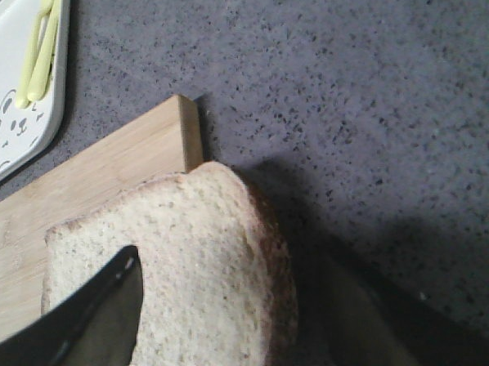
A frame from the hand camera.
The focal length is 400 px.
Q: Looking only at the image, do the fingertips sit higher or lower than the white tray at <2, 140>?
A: lower
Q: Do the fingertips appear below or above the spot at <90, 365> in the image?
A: above
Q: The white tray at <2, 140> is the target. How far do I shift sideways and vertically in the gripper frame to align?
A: left by 0.216 meters, then down by 0.047 meters
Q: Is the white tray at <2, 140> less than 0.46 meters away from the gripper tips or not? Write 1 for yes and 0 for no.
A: 1
